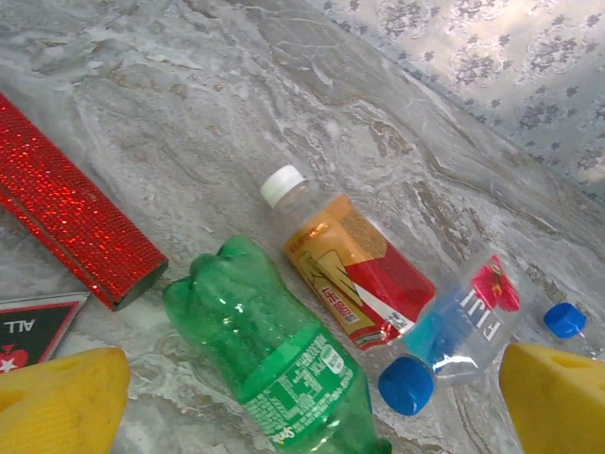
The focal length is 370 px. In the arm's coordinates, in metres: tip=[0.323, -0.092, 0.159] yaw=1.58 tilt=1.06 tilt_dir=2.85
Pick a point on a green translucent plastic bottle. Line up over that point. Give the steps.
Green translucent plastic bottle: pixel (286, 369)
Going straight down, the gripper lands at: (192, 411)
Gap right in the picture ~ 0.029 m
Gap up in the picture ~ 0.016 m
Picture right, in the arm's axes = (cos(yaw), sin(yaw)) = (cos(1.58), sin(1.58)) = (-0.009, 1.000)
Picture up, in the arm's axes = (-sin(yaw), cos(yaw)) = (-1.000, -0.009)
Move = gap right * picture right + gap up * picture up = 0.029 * (-0.009, 1.000) + 0.016 * (-1.000, -0.009) = (-0.016, 0.029) m
New position = tip + move = (0.323, -0.092) + (-0.016, 0.029) = (0.307, -0.063) m
Length of the move = sqrt((-0.016)**2 + 0.029**2) = 0.033 m
Lined up before the move (within 0.02 m)? 0.033 >= 0.02, so no
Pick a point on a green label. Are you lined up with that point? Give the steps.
Green label: pixel (305, 392)
Going straight down, the gripper lands at: (192, 411)
Gap right in the picture ~ 0.039 m
Gap up in the picture ~ 0.006 m
Picture right, in the arm's axes = (cos(yaw), sin(yaw)) = (cos(1.58), sin(1.58)) = (-0.009, 1.000)
Picture up, in the arm's axes = (-sin(yaw), cos(yaw)) = (-1.000, -0.009)
Move = gap right * picture right + gap up * picture up = 0.039 * (-0.009, 1.000) + 0.006 * (-1.000, -0.009) = (-0.006, 0.039) m
New position = tip + move = (0.323, -0.092) + (-0.006, 0.039) = (0.317, -0.053) m
Length of the move = sqrt((-0.006)**2 + 0.039**2) = 0.039 m
Lined up (within 0.02 m)? 0.039 >= 0.02, so no
